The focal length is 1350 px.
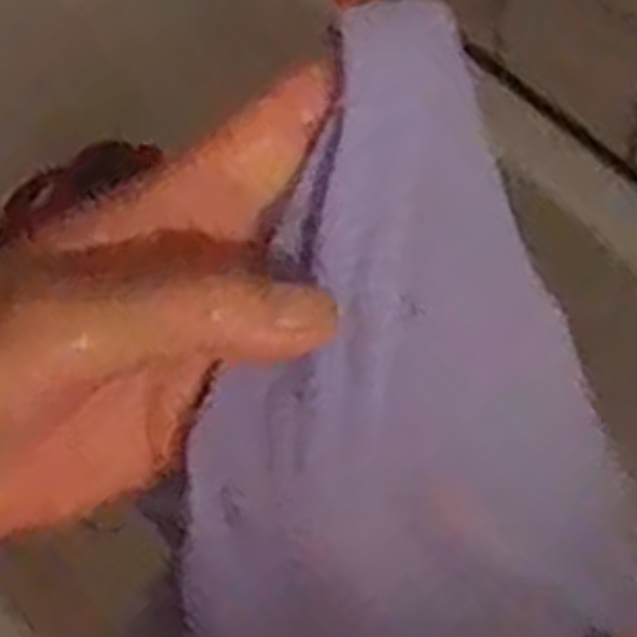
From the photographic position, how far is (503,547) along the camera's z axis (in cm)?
30.4

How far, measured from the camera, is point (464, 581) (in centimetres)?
30.5

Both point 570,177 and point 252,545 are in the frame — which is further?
point 570,177

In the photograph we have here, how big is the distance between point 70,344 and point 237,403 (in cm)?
4.6

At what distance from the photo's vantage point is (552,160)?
3.653 ft

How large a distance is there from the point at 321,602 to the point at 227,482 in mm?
35

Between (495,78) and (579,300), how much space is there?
0.677 feet

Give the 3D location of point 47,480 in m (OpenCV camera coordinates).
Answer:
(-0.065, 0.039, 0.327)

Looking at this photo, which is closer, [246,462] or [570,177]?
[246,462]

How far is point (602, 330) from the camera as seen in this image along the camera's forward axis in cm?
116.1

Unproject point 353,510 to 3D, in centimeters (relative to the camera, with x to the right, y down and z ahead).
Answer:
(0.8, 4.4, 31.1)

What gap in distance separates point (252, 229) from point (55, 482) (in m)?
0.079

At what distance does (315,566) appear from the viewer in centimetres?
31.4

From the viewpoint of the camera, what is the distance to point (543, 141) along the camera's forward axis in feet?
3.635

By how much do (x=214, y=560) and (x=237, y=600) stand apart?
0.035 feet

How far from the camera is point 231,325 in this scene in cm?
28.2

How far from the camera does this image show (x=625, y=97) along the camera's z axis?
101.7 centimetres

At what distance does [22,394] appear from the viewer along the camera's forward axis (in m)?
0.288

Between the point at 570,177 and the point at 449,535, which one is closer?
the point at 449,535

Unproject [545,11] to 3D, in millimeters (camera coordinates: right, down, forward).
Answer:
(173, -234, 1019)

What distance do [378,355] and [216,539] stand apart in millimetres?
58
